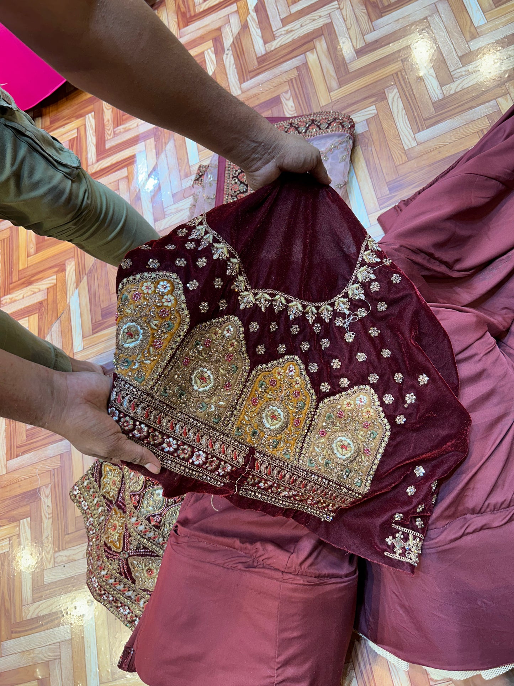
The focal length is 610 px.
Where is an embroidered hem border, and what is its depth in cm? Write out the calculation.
Position in the image: (224, 457)
Edges: (111, 404), (347, 505)
Size in the image = sqrt((347 - 111)^2 + (505 - 404)^2) = 257 px
Actual size ≈ 29.0 cm
Depth = focal length * actual size / size in the image = 610 * 29.0 / 257 = 68.8 cm
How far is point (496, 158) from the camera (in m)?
0.821
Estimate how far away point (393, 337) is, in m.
0.708
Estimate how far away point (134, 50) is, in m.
0.572
